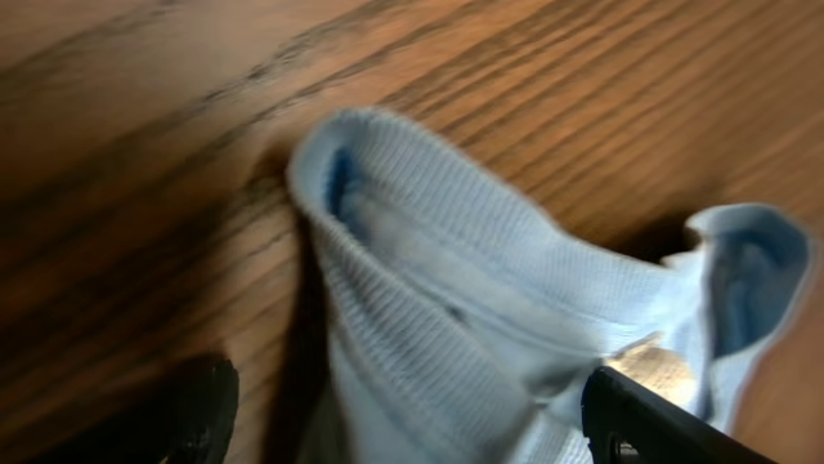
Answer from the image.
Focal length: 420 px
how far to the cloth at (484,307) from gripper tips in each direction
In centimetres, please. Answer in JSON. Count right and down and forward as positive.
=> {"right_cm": 2, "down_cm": -1, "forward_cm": 2}
